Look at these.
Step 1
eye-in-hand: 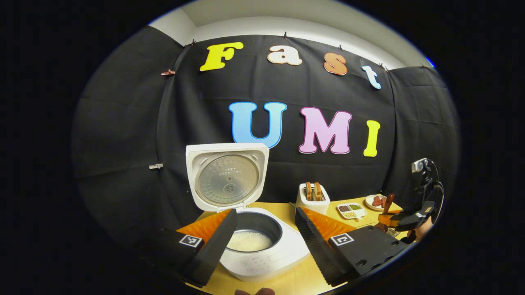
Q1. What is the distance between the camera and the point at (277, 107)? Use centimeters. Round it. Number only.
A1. 70

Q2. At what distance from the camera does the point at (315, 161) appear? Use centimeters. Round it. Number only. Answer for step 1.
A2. 73

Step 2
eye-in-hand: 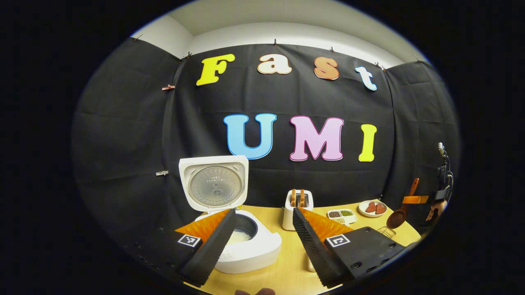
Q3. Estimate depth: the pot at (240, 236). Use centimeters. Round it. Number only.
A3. 42

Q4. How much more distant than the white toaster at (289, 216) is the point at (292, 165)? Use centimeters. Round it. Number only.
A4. 28

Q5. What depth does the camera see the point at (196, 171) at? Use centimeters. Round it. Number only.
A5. 38

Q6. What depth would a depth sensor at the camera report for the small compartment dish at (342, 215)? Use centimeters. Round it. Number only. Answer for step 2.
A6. 53

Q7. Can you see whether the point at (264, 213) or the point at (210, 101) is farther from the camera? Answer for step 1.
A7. point at (210, 101)

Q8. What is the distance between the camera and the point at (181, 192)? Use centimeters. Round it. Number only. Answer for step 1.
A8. 74

